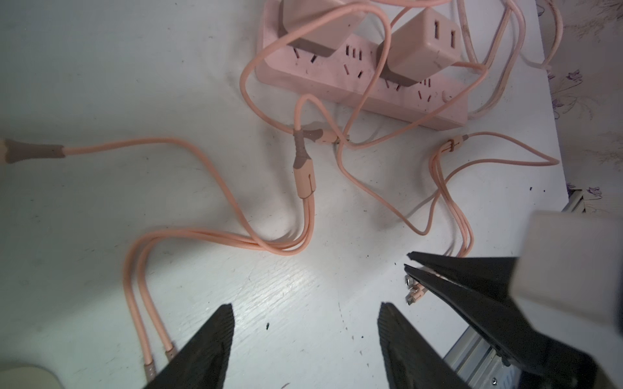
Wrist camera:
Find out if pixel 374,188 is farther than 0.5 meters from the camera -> No.
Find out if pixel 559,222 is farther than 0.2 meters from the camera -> No.
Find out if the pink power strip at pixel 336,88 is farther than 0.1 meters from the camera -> Yes.
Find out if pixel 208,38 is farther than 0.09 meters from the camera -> Yes.
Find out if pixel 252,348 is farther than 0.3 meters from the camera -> No.
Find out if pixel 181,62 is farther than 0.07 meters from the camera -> Yes.
